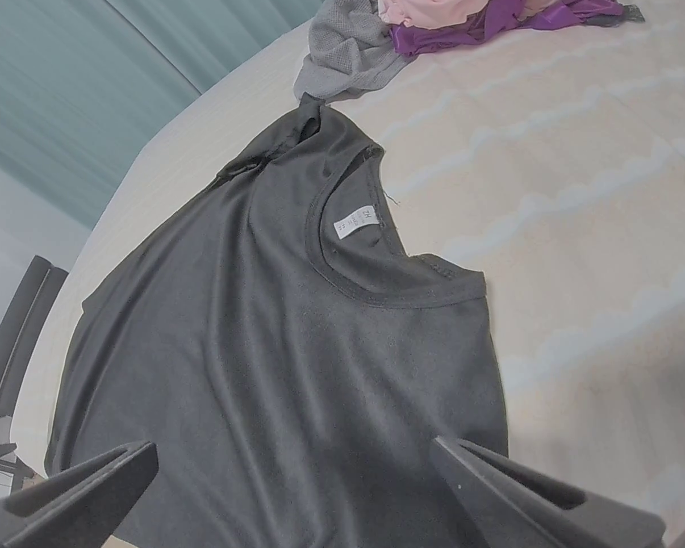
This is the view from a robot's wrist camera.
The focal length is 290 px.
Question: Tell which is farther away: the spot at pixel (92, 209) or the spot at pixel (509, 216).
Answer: The spot at pixel (92, 209)

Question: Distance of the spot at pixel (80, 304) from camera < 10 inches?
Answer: No

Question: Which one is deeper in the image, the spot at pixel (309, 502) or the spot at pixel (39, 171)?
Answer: The spot at pixel (39, 171)

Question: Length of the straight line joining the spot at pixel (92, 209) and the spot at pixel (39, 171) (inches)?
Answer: ~21.3 inches

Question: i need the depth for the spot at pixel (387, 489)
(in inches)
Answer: ~4.5 inches

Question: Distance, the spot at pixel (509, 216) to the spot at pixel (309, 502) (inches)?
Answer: ~7.6 inches

